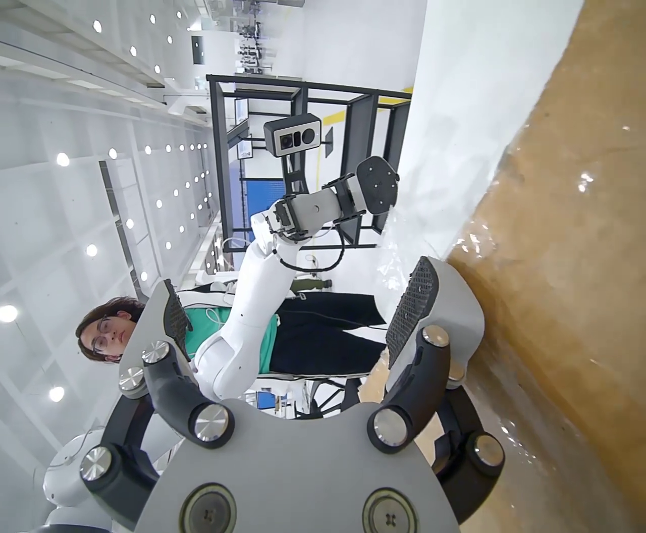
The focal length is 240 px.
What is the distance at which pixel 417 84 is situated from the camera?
333mm

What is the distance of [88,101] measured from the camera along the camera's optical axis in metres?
3.498

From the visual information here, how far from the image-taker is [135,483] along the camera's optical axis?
5.4 centimetres

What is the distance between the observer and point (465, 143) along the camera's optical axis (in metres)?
0.263

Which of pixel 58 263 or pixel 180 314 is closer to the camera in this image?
pixel 180 314

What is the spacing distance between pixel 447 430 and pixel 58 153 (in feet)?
16.036

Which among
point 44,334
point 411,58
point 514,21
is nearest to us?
point 514,21

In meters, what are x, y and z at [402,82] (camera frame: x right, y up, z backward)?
(0.586, 1.117, -1.429)

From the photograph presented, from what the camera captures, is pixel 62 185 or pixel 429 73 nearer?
pixel 429 73

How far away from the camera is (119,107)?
4.081 metres

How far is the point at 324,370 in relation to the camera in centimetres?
114.7

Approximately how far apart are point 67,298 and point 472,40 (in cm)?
479.2

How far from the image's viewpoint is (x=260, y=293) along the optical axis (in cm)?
45.4

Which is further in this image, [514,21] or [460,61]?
[460,61]

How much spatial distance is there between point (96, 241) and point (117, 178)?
3.866 feet

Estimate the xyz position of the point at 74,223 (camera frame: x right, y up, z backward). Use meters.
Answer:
(-3.412, 0.565, -3.415)

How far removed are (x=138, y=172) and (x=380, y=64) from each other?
4.755 m

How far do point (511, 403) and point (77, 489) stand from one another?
547mm

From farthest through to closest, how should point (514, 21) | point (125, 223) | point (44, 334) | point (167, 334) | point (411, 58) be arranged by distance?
point (125, 223)
point (44, 334)
point (411, 58)
point (514, 21)
point (167, 334)

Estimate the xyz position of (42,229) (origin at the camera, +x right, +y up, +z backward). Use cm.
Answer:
(-345.3, 42.7, -297.4)

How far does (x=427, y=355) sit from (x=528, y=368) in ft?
0.122

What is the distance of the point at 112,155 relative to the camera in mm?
4008

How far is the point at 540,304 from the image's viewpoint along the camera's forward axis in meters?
0.069
